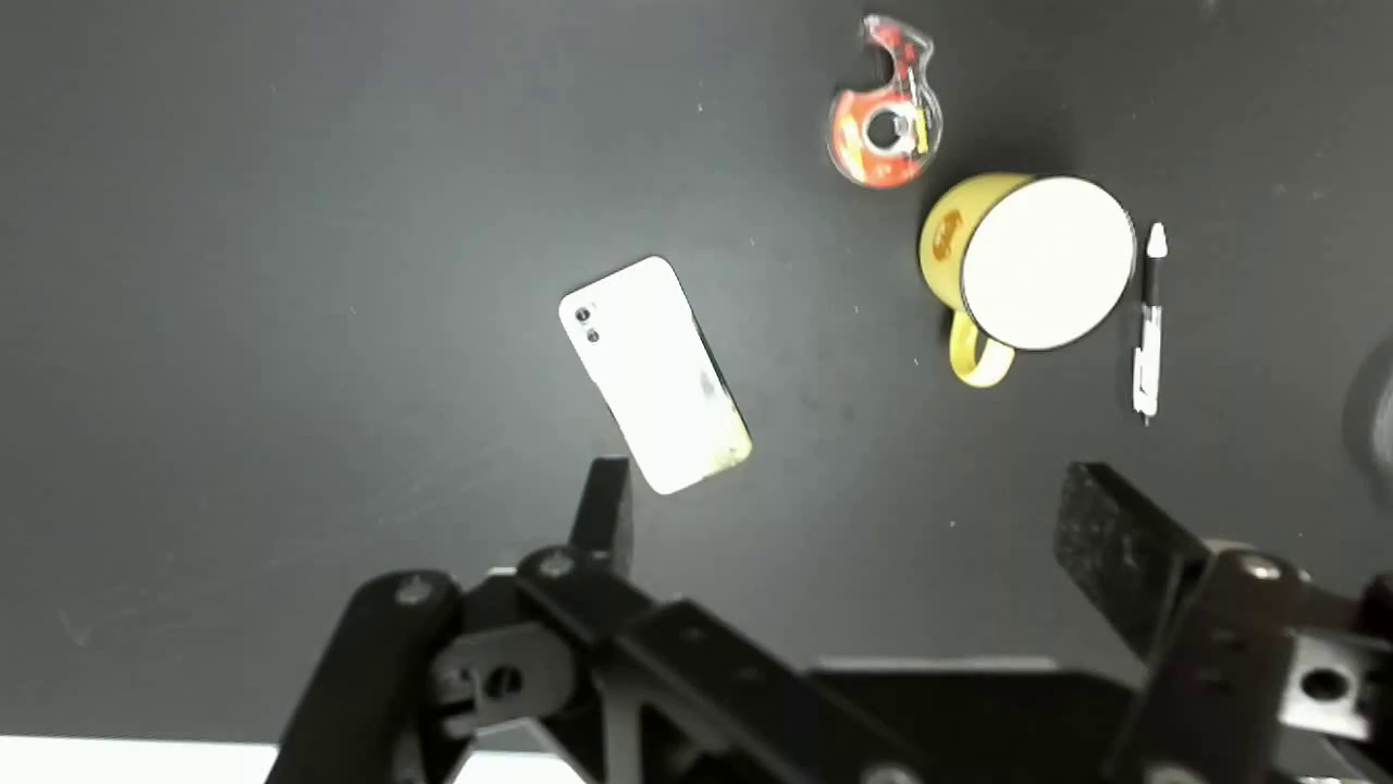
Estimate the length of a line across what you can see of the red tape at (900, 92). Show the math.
Actual size ≈ 6.2 cm
Edge pixels: (846, 90), (942, 126)
Apparent size = √((942 − 846)² + (126 − 90)²) = 103 px
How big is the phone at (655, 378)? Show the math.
Actual size ≈ 15.1 cm
Edge pixels: (608, 275), (702, 479)
Apparent size = √((702 − 608)² + (479 − 275)²) = 225 px
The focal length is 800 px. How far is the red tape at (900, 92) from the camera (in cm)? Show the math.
Distance from the camera = focal length × actual size ÷ apparent size = 800 × 6.2 ÷ 103 = 48.2 cm
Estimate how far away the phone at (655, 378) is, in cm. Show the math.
Distance from the camera = focal length × actual size ÷ apparent size = 800 × 15.1 ÷ 225 = 53.7 cm
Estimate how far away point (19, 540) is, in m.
0.52
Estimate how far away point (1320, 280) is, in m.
0.54
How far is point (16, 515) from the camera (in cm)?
51.4
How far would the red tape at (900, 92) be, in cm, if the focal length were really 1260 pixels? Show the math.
Distance from the camera = focal length × actual size ÷ apparent size = 1260 × 6.2 ÷ 103 = 75.8 cm
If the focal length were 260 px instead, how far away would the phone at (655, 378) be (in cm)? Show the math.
Distance from the camera = focal length × actual size ÷ apparent size = 260 × 15.1 ÷ 225 = 17.4 cm
